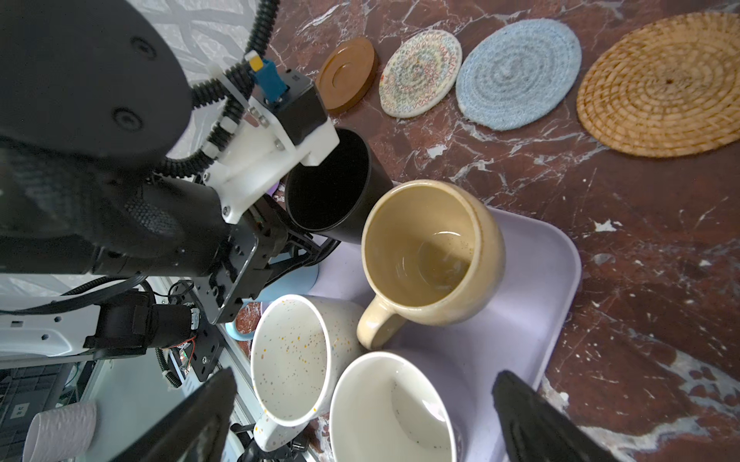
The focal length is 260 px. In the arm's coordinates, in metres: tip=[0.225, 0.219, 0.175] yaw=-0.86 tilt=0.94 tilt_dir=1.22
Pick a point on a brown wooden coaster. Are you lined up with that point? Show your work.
Brown wooden coaster: pixel (659, 92)
Spot straight below the gripper: (462, 347)
Offset right in the picture ≈ 0.160 m
Offset up in the picture ≈ 0.171 m
Picture right, in the arm's axes = (cos(yaw), sin(yaw)) = (cos(-0.86), sin(-0.86)) = (0.652, -0.758)
Picture up, in the arm's axes = (-sin(yaw), cos(yaw)) = (0.758, 0.652)
Move = offset right × picture right + offset up × picture up = 0.160 × (0.652, -0.758) + 0.171 × (0.758, 0.652) = (0.234, -0.010) m
New position = tip + move = (0.225, 0.219) + (0.234, -0.010) = (0.459, 0.209) m
Distance to move = √(0.234² + (-0.010)²) = 0.234 m
Lined up (within 0.02 m)? 0.234 ≥ 0.02, so no
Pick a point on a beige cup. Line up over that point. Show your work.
Beige cup: pixel (433, 239)
Spot straight below the gripper: (462, 347)
Offset right in the picture ≈ -0.013 m
Offset up in the picture ≈ 0.089 m
Picture right, in the arm's axes = (cos(yaw), sin(yaw)) = (cos(-0.86), sin(-0.86)) = (0.652, -0.758)
Picture up, in the arm's axes = (-sin(yaw), cos(yaw)) = (0.758, 0.652)
Move = offset right × picture right + offset up × picture up = -0.013 × (0.652, -0.758) + 0.089 × (0.758, 0.652) = (0.059, 0.068) m
New position = tip + move = (0.225, 0.219) + (0.059, 0.068) = (0.284, 0.287) m
Distance to move = √(0.059² + 0.068²) = 0.090 m
Lined up already (within 0.02 m)? 0.090 ≥ 0.02, so no
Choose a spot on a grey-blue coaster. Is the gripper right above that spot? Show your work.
Grey-blue coaster: pixel (520, 69)
Spot straight below the gripper: (462, 347)
Offset right in the picture ≈ 0.083 m
Offset up in the picture ≈ 0.236 m
Picture right, in the arm's axes = (cos(yaw), sin(yaw)) = (cos(-0.86), sin(-0.86)) = (0.652, -0.758)
Picture up, in the arm's axes = (-sin(yaw), cos(yaw)) = (0.758, 0.652)
Move = offset right × picture right + offset up × picture up = 0.083 × (0.652, -0.758) + 0.236 × (0.758, 0.652) = (0.233, 0.091) m
New position = tip + move = (0.225, 0.219) + (0.233, 0.091) = (0.458, 0.310) m
Distance to move = √(0.233² + 0.091²) = 0.250 m
Lined up (within 0.02 m)? 0.250 ≥ 0.02, so no
